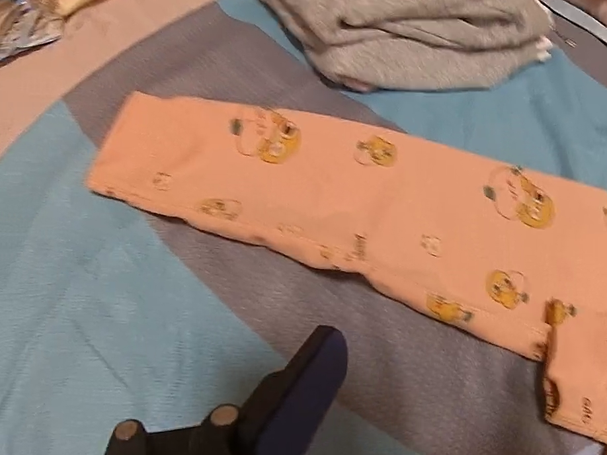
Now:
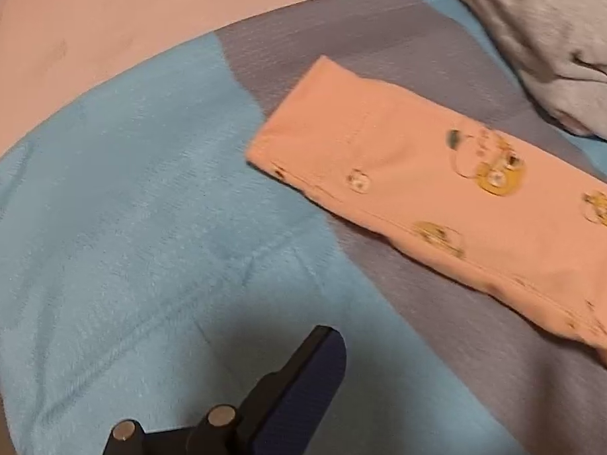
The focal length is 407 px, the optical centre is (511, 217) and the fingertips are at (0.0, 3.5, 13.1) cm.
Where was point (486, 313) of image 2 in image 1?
[263, 262]
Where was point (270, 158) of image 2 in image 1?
[103, 182]
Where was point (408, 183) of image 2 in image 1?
[199, 172]
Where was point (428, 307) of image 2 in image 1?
[218, 267]
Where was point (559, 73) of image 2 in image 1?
[329, 42]
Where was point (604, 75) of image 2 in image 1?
[380, 31]
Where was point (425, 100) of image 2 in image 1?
[210, 101]
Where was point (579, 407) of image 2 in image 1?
[354, 331]
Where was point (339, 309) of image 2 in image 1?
[157, 283]
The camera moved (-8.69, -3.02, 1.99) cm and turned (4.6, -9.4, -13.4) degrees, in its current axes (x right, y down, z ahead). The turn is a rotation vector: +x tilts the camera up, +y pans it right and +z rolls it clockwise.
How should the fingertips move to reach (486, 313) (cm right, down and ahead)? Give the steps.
Match in image 1: (263, 262)
Lens distortion: too large to triangulate
Depth ≈ 17.2 cm
Right of the camera = (x - centre x) * depth / focal length = (486 - 511) * 17.2 / 407 = -1.1 cm
Down from the camera = (y - centre y) * depth / focal length = (313 - 217) * 17.2 / 407 = 4.1 cm
Offset = (right, down, depth) - fingertips = (-1.1, 4.1, 17.2) - (0.0, 3.5, 13.1) = (-1.1, 0.6, 4.1) cm
If I closed now, would that point be between the fingertips? no
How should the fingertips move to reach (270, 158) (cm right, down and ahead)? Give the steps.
Match in image 1: (103, 182)
Lens distortion: too large to triangulate
Depth ≈ 15.4 cm
Right of the camera ≈ -10.5 cm
Down from the camera ≈ -2.6 cm
Offset = (right, down, depth) - fingertips = (-10.5, -2.6, 15.4) - (0.0, 3.5, 13.1) = (-10.5, -6.1, 2.3) cm
If I closed now, would that point be between the fingertips? no
